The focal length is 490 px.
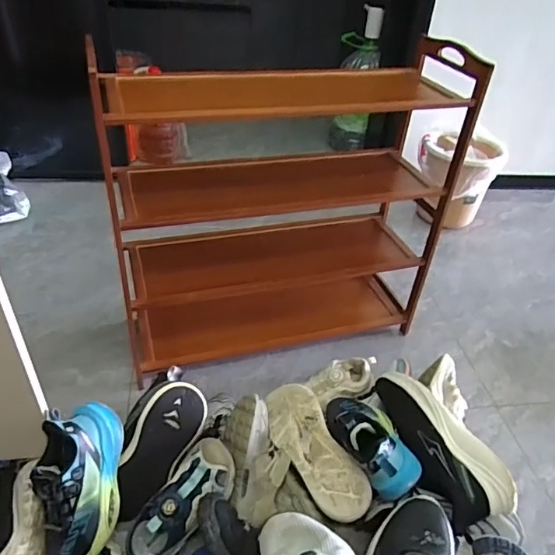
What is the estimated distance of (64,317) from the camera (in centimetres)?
118.3

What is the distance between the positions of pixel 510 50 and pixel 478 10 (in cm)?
20.5

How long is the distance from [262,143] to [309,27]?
74.8cm

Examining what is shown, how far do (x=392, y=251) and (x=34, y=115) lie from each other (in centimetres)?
194.5

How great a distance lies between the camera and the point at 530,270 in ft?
4.92

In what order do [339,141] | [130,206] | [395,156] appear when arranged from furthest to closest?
[339,141] → [395,156] → [130,206]

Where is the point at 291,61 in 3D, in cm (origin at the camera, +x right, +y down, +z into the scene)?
(7.2, -114.1, 258.2)

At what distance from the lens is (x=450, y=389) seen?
1.01 meters

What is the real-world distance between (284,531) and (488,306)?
956 millimetres

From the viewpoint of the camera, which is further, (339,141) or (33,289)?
(339,141)

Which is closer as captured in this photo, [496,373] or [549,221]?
[496,373]

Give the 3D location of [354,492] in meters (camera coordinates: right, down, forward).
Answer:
(0.123, 0.346, 0.785)

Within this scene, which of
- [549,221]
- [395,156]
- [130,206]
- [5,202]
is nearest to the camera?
[130,206]

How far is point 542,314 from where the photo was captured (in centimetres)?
133.1

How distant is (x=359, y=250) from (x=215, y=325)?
410 millimetres

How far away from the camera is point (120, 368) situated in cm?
109.4

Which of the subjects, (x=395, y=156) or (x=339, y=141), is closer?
(x=395, y=156)

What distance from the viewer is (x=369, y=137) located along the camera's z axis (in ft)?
6.29

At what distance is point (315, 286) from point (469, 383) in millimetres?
427

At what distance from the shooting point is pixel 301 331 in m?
1.27

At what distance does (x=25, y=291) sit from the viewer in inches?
47.25

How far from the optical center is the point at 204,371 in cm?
108.6

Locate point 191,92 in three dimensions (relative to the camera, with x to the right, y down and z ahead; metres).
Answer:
(-0.154, -0.332, 0.878)
